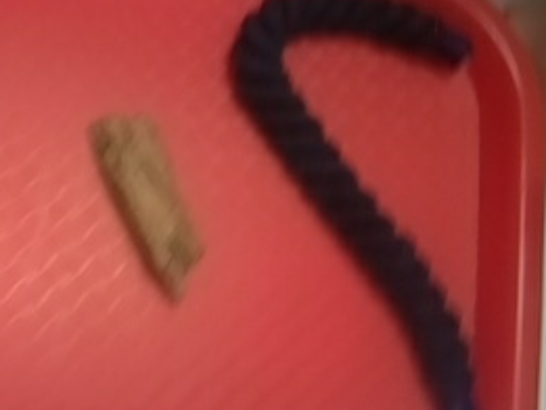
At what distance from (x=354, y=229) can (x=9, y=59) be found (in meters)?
0.140

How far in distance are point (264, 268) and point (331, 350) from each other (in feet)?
0.127

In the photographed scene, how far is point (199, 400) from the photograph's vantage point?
0.790 feet

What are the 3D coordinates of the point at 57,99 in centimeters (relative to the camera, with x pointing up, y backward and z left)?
(3.9, -24.4, 7.6)

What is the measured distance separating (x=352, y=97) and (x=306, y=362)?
0.102 meters

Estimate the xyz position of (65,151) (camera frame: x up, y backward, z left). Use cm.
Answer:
(2.0, -24.1, 7.2)

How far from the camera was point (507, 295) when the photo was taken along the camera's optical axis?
0.916 ft

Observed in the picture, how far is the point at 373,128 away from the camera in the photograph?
0.282m

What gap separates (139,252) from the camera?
243 millimetres

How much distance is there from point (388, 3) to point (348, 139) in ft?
0.182

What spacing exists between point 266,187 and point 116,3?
90 mm

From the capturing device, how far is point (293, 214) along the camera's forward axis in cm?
26.7

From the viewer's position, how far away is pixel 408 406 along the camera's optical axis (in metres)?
0.269

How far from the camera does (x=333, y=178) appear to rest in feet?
0.862

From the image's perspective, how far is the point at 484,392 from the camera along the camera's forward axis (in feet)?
0.897

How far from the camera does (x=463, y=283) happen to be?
28.3 cm

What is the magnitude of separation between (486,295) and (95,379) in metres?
0.151

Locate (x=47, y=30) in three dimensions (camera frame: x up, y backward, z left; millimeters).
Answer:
(66, -249, 81)
